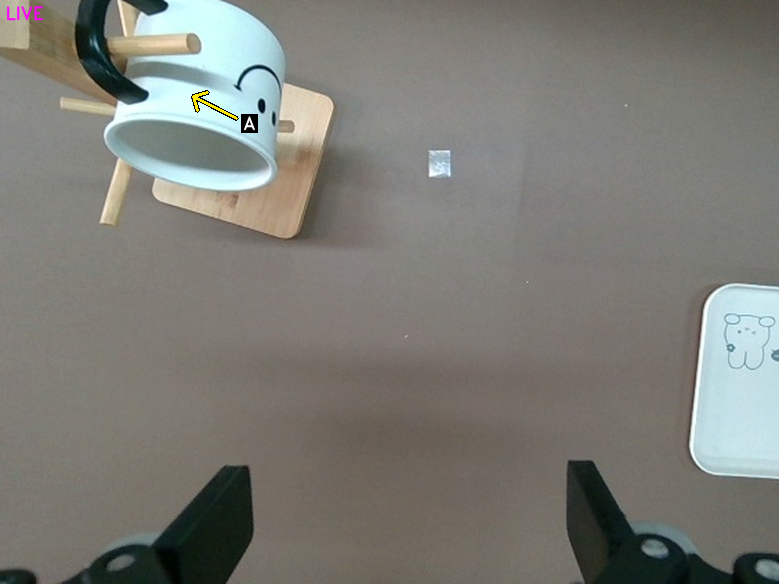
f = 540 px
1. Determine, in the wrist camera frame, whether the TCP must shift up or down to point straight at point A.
up
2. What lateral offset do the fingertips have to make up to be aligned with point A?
left 0.126 metres
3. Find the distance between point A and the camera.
0.288 metres
